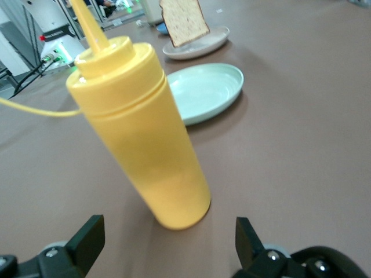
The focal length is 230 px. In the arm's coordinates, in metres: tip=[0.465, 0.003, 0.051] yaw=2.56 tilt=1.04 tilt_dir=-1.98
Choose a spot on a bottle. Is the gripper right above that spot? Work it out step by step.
Bottle: pixel (142, 139)
Going straight down, the gripper lands at: (194, 255)
Offset right in the image ≈ 0.000 m
Offset up in the image ≈ 0.026 m
Image right, in the arm's axes = (cos(yaw), sin(yaw)) = (cos(2.56), sin(2.56)) = (-0.836, 0.549)
Image up, in the arm's axes = (-sin(yaw), cos(yaw)) = (-0.549, -0.836)
Move = offset right × image right + offset up × image up = 0.000 × (-0.836, 0.549) + 0.026 × (-0.549, -0.836) = (-0.014, -0.022) m
Goal = tip + move = (0.465, 0.003) + (-0.014, -0.022) = (0.451, -0.019) m
Distance to move = √((-0.014)² + (-0.022)²) = 0.026 m
Lined up (within 0.02 m)? 0.026 ≥ 0.02, so no
